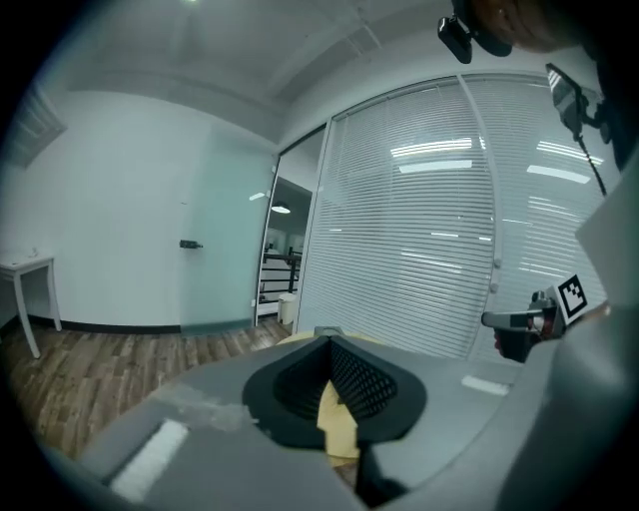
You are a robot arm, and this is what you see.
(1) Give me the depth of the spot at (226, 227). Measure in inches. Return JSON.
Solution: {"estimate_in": 54.5}
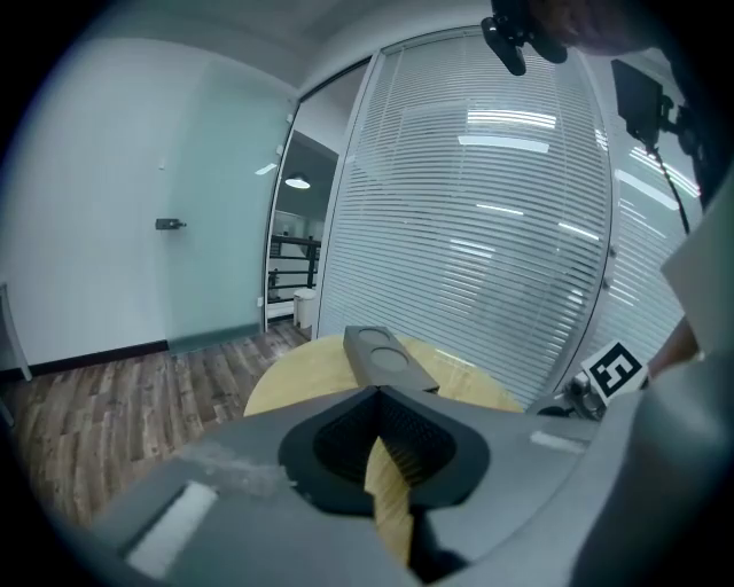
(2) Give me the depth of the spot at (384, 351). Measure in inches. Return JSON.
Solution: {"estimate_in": 13.9}
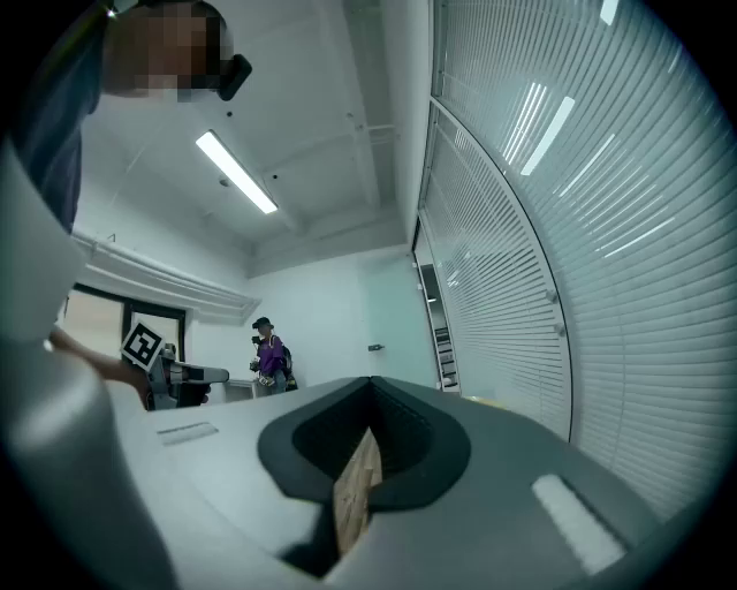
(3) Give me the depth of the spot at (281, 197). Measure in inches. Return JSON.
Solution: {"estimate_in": 87.7}
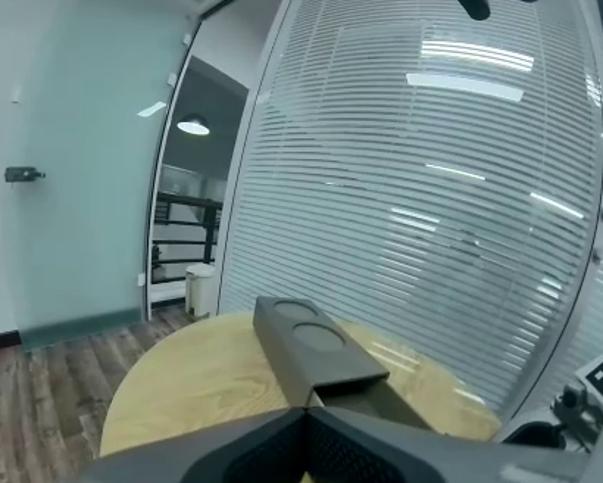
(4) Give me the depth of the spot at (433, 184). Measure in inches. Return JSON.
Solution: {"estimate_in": 20.0}
